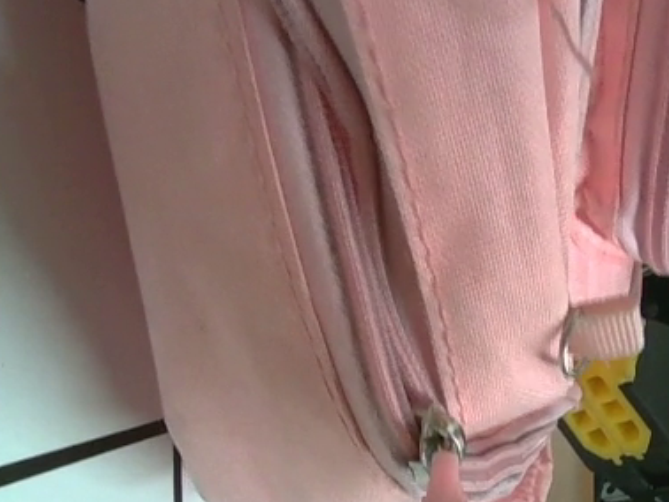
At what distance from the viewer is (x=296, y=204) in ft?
0.337

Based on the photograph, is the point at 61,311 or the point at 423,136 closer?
the point at 423,136

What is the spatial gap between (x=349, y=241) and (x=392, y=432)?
3.0 centimetres

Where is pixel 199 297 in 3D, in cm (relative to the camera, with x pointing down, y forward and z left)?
(0.8, 12.3, 2.3)

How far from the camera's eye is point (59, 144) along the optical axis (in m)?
0.157

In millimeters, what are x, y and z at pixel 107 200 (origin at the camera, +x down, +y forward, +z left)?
(-11, 170, 52)

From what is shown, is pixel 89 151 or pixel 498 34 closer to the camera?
pixel 498 34

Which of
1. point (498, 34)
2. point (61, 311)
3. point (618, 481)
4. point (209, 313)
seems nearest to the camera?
point (498, 34)

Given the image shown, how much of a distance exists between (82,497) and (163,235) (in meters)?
0.071

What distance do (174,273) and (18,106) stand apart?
0.168 ft

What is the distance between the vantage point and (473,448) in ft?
0.356

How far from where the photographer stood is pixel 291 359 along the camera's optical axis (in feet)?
0.373

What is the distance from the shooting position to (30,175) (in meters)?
0.149

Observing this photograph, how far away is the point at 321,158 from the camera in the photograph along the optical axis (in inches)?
3.95

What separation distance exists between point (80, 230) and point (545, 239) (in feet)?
0.343

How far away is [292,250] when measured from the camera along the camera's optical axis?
105mm

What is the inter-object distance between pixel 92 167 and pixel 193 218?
0.060 meters

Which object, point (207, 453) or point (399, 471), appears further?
point (207, 453)

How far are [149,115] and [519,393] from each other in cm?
7.3

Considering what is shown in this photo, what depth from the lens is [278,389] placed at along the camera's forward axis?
0.389ft

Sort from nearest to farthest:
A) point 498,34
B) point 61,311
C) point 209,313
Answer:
1. point 498,34
2. point 209,313
3. point 61,311

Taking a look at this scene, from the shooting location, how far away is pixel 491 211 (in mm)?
100

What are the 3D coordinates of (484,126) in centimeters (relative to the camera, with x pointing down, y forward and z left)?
(-1.7, 9.7, -2.1)
